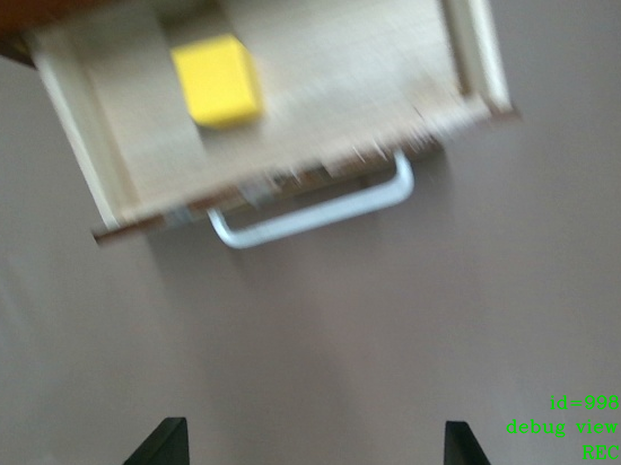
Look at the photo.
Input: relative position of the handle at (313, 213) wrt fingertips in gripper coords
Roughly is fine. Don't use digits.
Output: left two centimetres / up nine centimetres / forward twenty-three centimetres
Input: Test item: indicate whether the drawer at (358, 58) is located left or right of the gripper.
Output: right
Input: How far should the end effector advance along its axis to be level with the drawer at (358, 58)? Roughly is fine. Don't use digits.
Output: twenty-two centimetres
